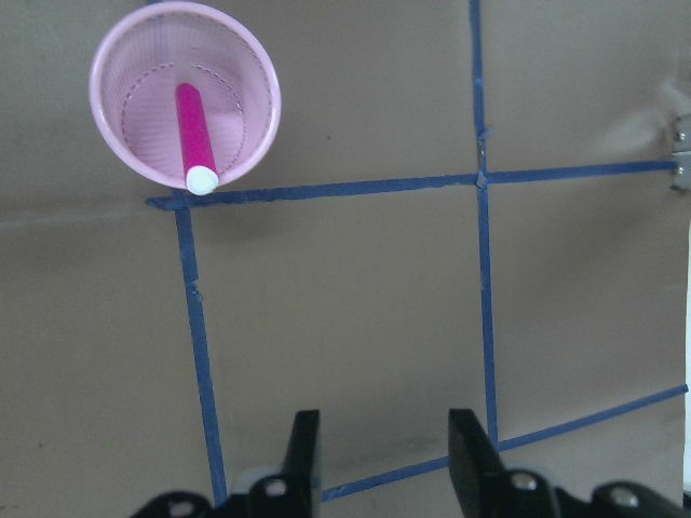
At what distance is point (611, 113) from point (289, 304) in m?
0.333

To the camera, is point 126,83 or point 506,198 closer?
point 126,83

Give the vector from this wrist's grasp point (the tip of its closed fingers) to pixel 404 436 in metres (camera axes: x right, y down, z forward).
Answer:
(0.036, 0.090, 0.261)

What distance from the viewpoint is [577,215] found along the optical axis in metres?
0.450

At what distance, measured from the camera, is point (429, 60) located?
1.276 ft

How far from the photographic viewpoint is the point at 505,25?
0.406 m

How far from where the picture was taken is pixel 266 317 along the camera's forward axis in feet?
1.223

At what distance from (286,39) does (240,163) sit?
135 mm

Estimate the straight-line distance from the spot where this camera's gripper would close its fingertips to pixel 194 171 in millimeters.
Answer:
149

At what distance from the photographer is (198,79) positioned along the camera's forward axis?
0.321 m

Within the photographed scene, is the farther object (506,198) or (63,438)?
(506,198)

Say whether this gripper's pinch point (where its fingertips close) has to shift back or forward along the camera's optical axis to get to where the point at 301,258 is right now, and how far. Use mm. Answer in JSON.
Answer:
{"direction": "forward", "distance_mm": 216}

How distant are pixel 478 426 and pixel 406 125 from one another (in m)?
0.289

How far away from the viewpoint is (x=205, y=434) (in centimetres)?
36.8

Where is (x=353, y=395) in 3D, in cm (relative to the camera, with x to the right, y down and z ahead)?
(0.6, 10.8, 40.2)

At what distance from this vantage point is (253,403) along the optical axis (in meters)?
0.377

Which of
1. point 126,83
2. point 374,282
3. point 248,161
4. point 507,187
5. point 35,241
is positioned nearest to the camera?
point 248,161

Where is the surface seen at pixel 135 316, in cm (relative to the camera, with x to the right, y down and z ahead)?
(-14.5, 3.8, 34.4)

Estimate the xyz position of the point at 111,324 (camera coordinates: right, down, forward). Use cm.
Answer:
(-15.9, 4.3, 34.0)

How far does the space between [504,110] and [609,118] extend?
4.32 inches

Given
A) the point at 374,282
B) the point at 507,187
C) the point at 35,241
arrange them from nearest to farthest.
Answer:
the point at 35,241 → the point at 374,282 → the point at 507,187

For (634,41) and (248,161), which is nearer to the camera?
(248,161)

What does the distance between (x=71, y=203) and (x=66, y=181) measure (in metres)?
0.014

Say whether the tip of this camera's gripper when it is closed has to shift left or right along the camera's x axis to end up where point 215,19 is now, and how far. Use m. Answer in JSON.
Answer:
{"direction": "left", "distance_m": 0.076}

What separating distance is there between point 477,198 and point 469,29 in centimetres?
13.3

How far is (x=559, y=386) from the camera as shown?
1.534 feet

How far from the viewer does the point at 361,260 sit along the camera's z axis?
0.391 meters
